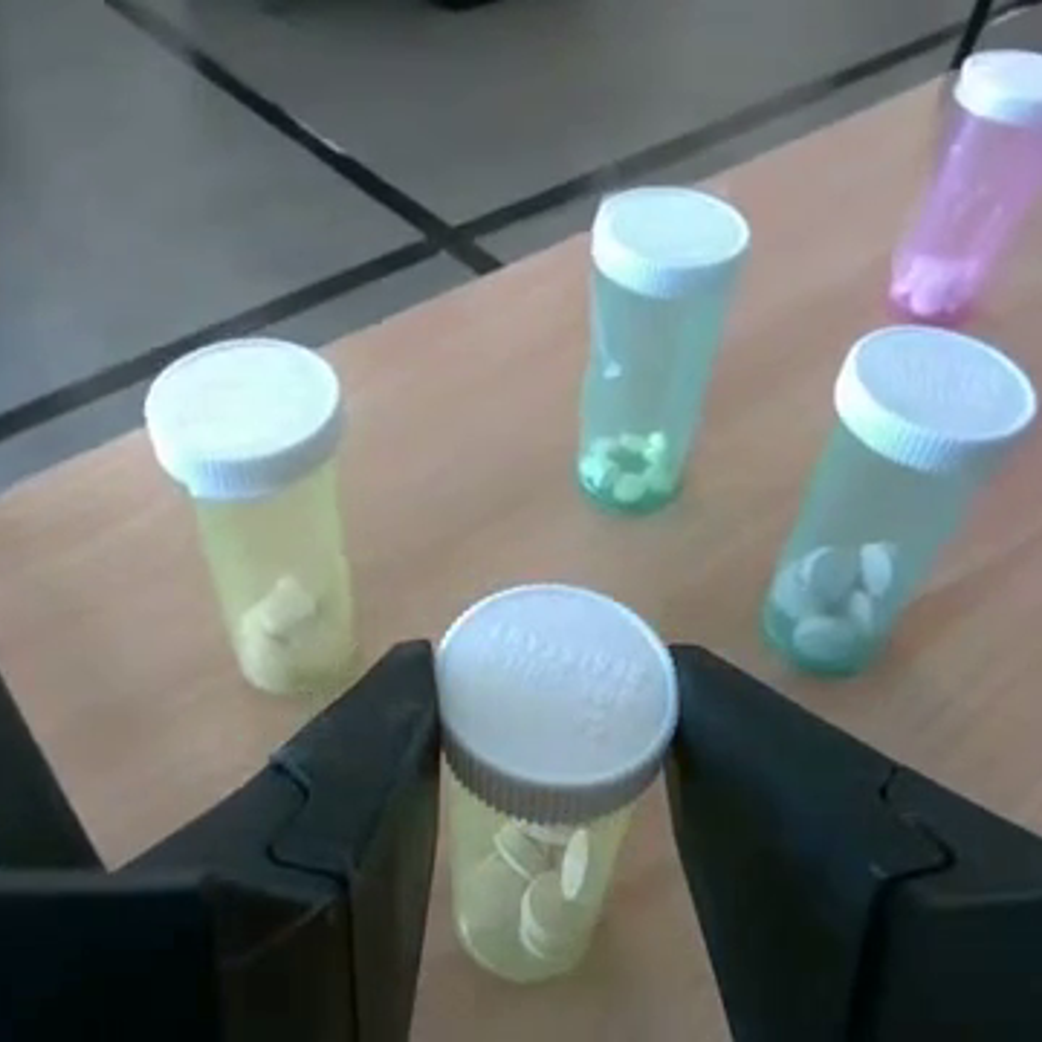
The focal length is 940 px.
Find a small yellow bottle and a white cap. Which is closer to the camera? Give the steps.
Small yellow bottle: pixel (247, 415), depth: about 12.9 cm
White cap: pixel (554, 667), depth: about 9.9 cm
Comparison: 9.9 < 12.9
Closer: white cap
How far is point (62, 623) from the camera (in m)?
0.18
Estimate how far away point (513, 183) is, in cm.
226.2
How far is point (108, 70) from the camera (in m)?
2.67
